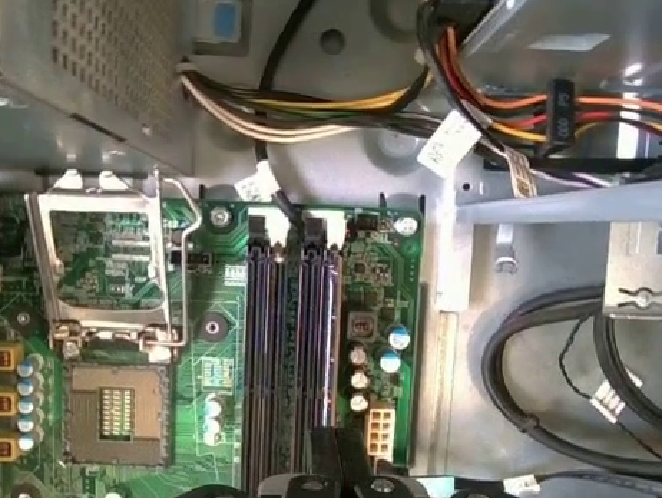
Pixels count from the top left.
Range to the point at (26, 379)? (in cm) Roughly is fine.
Around 21 centimeters.
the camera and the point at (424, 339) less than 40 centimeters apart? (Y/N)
Y.
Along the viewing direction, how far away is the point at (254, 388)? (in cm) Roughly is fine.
Somewhere near 21 centimeters.
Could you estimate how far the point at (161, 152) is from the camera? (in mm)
Somewhere near 174 millimeters.
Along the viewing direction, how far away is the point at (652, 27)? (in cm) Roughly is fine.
About 16 centimeters.
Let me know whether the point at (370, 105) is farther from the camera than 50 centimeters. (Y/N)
N.
